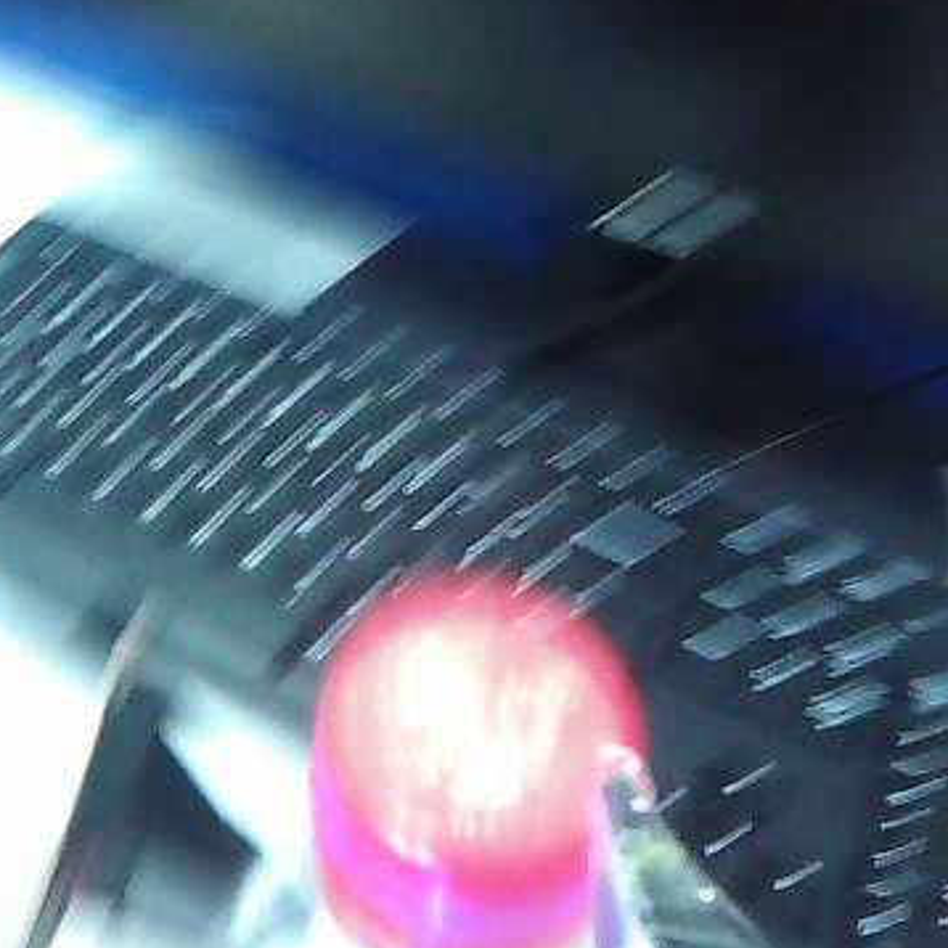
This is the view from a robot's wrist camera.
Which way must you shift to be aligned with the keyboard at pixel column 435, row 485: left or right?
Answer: Right, no doubt.
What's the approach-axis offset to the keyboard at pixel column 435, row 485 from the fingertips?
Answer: Approx. 10 in.
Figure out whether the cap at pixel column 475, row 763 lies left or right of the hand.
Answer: Should be right.
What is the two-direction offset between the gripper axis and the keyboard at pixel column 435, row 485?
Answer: Shift 1 in to the right and 7 in down.
